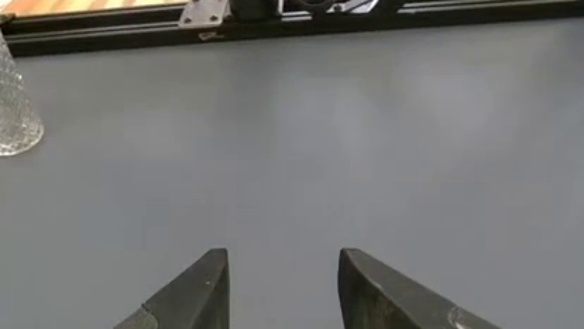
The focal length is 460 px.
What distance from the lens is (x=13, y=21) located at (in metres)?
0.572

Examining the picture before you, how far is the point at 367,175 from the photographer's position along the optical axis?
14.07 inches

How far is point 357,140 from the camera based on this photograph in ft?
1.272

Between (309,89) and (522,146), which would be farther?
(309,89)

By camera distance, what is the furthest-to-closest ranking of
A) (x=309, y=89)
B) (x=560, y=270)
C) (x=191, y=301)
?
1. (x=309, y=89)
2. (x=560, y=270)
3. (x=191, y=301)

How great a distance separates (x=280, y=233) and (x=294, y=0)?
12.24 inches

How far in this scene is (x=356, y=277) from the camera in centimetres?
9.3

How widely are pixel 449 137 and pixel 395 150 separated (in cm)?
4.6

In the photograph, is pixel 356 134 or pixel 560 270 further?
pixel 356 134

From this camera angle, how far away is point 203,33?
0.521 meters

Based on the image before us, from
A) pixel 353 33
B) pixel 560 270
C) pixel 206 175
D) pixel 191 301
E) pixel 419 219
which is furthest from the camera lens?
pixel 353 33

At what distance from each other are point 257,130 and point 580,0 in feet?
1.195

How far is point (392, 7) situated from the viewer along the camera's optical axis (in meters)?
0.513

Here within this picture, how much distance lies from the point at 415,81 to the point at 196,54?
23.4cm

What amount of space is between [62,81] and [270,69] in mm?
230

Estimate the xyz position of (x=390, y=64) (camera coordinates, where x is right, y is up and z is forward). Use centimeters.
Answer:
(9.5, 9.8, 47.0)

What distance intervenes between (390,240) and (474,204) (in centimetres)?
6.9

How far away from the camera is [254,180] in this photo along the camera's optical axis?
35.9cm

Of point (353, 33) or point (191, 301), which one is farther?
point (353, 33)

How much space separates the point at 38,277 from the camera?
0.972 ft

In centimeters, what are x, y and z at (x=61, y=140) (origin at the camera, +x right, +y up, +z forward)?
(-21.6, 2.3, 40.9)

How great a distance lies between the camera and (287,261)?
300 mm

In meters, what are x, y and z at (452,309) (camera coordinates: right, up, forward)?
(0.026, -0.024, 0.076)
